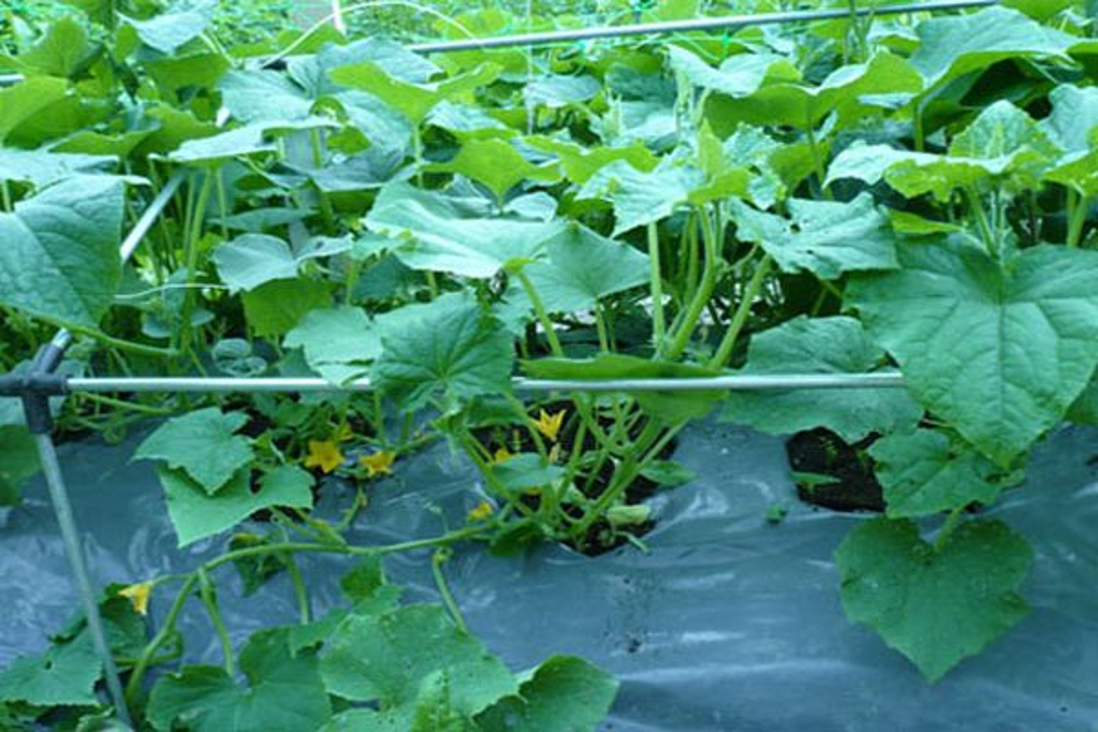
Operator: Please estimate how far the small green leaf at (454, 233) lies from the thick green stem at (701, 290). Reply in plain English.
Robot: ~26cm
Operator: Please estimate how far the vertical metal stake at (79, 566) lies from the large green leaf at (963, 161). Reply in plain English.
Robot: ~102cm
Operator: Please estimate how far the point at (1022, 321) lies from the horizontal metal rod at (522, 387). Reply in plain English.
Robot: ~51cm
Operator: Please estimate how far the point at (791, 458) lies from the point at (209, 489). Reply in plain English.
Robot: ~75cm
Operator: how far away is the vertical metal stake at (79, 566) from the camera in this shot
Reply in plain English.
Robot: Around 204cm.
